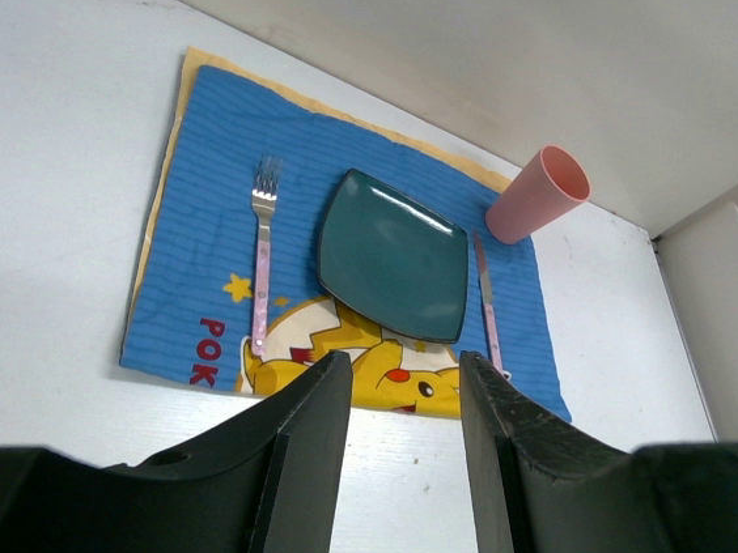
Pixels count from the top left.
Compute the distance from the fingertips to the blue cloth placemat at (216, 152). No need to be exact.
approximately 437mm
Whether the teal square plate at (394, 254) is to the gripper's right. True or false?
false
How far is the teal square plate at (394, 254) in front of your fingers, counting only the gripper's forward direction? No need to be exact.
approximately 322mm
